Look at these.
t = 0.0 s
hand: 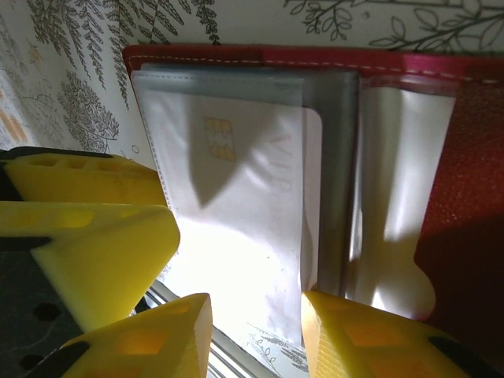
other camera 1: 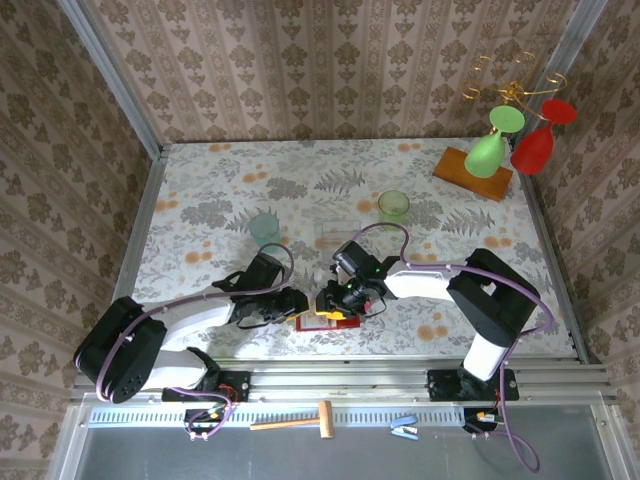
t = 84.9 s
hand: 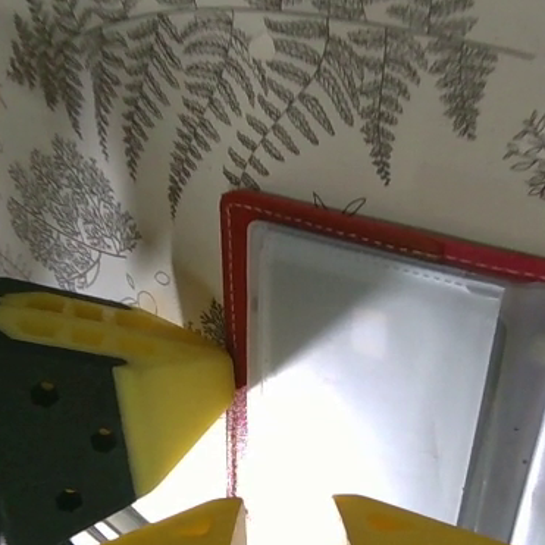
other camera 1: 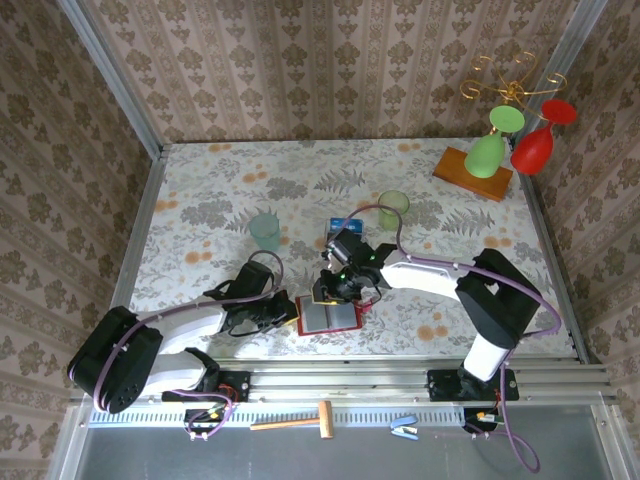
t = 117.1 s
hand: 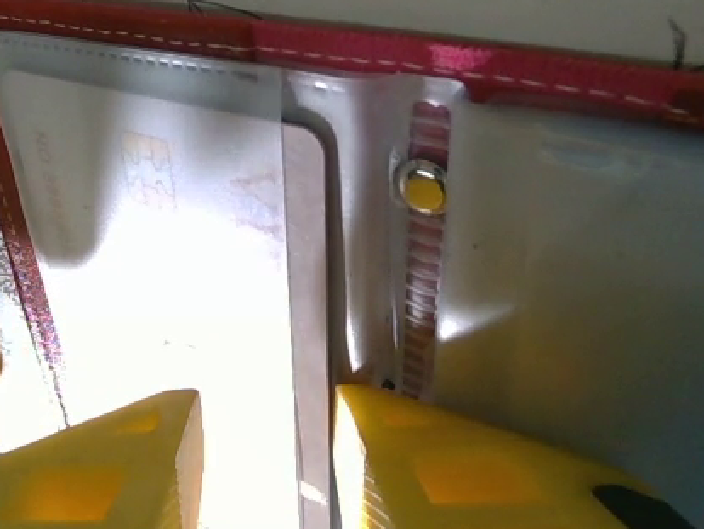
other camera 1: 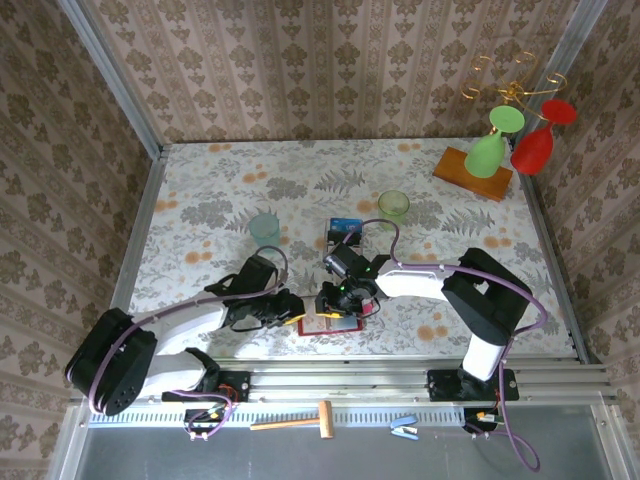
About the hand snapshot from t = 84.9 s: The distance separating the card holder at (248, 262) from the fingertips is 7.2cm.
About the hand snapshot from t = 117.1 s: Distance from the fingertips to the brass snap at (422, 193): 4.2cm.
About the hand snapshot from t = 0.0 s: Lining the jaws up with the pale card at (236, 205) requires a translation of 0.6cm to the left and 2.9cm up.
